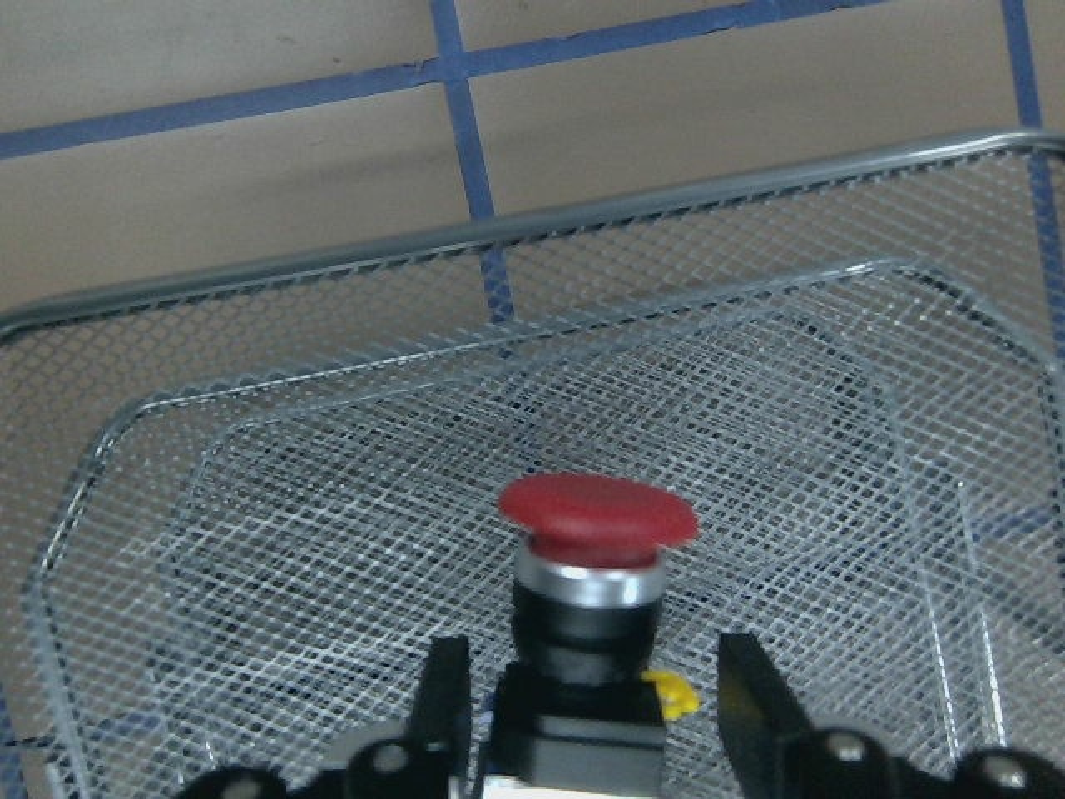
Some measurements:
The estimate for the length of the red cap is 40 millimetres.
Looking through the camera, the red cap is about 159 millimetres away.
